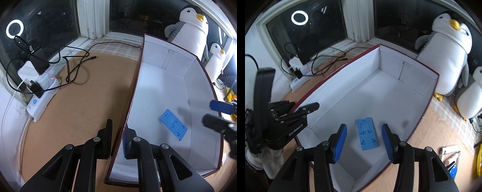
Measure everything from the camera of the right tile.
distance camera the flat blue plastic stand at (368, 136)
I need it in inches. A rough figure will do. That's 8 inches.
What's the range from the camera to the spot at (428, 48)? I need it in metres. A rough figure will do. It's about 0.18 metres away.
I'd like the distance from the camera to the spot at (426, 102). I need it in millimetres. That's 134 millimetres.
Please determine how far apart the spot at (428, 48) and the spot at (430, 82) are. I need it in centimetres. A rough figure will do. It's about 11 centimetres.
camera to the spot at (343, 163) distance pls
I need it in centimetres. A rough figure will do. Roughly 17 centimetres.
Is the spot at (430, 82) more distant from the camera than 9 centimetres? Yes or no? Yes
